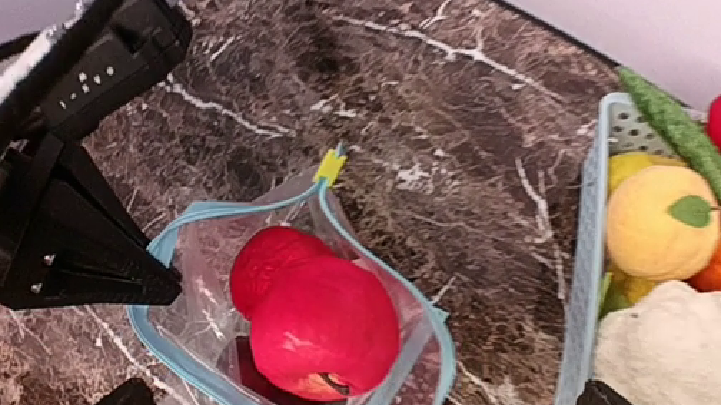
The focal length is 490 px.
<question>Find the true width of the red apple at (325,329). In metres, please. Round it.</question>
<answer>0.07</answer>
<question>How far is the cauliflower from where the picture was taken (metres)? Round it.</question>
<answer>0.19</answer>
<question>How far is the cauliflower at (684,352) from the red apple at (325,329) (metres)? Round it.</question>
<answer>0.17</answer>
